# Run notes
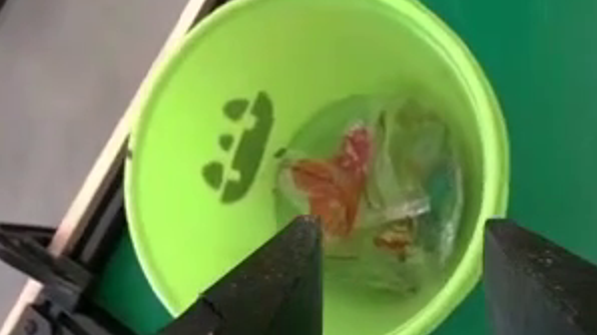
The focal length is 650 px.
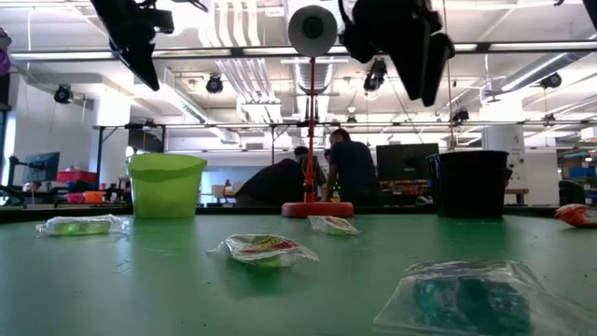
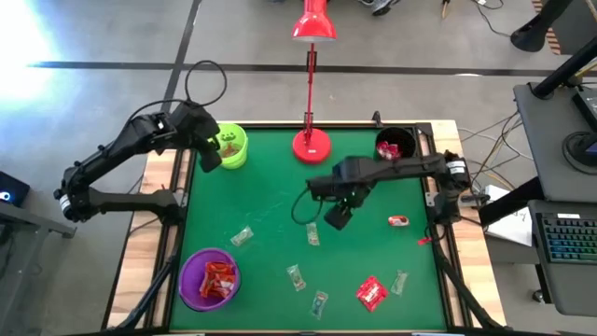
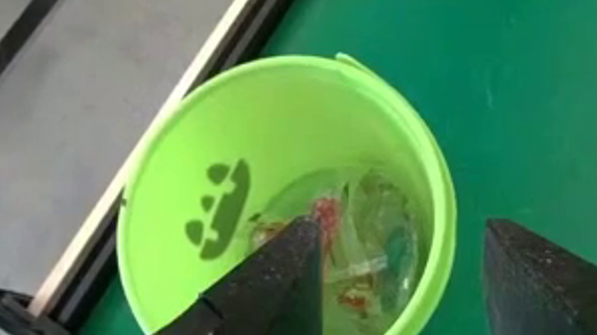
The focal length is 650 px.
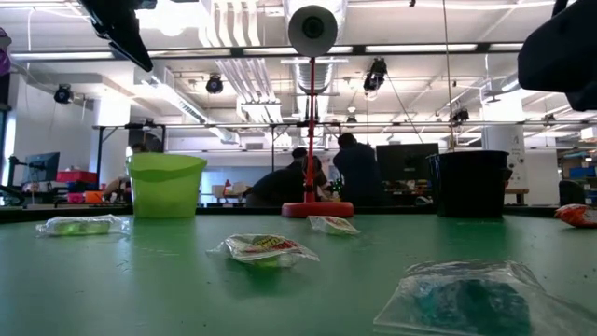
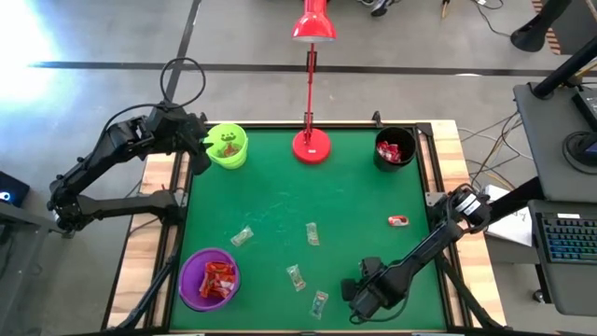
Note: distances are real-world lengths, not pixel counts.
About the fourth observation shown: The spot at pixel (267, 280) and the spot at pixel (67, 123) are 153.0 cm apart.
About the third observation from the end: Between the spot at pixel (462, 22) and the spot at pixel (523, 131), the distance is 8.4 cm.
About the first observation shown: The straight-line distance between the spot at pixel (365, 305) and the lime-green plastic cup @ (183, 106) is 12.4 cm.
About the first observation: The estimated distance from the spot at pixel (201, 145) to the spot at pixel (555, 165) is 17.5 cm.
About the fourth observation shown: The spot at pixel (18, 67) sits 161.1 cm from the camera.
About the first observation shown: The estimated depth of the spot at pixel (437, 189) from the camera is 31.5 cm.
